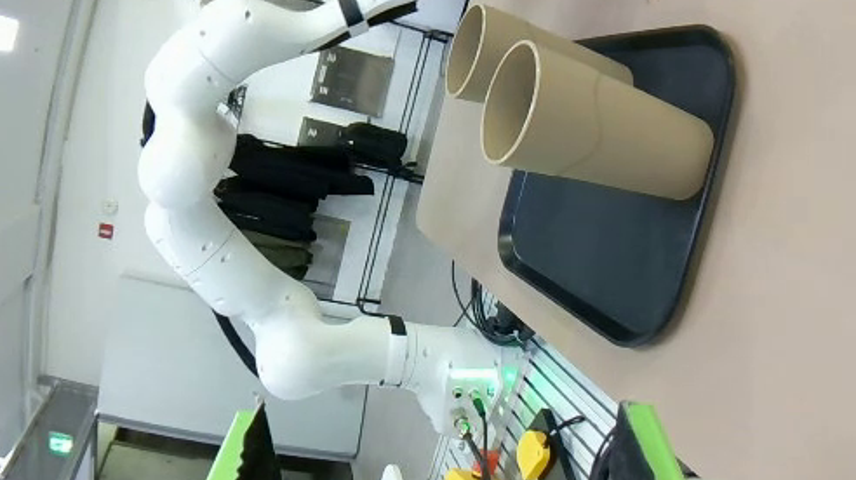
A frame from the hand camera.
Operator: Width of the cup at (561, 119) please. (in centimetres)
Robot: 7.3 centimetres
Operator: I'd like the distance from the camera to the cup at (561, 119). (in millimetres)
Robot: 383 millimetres
